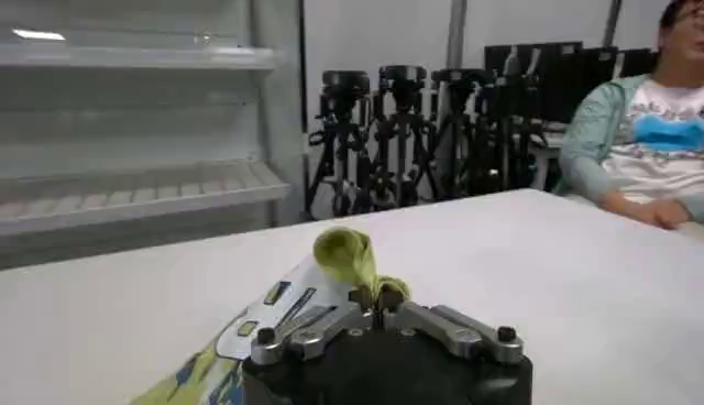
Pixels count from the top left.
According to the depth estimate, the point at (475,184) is 146.9 cm from the camera.
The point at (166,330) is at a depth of 36.2 cm.
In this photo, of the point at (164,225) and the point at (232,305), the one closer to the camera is the point at (232,305).
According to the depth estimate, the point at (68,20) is 105.7 cm from the camera.
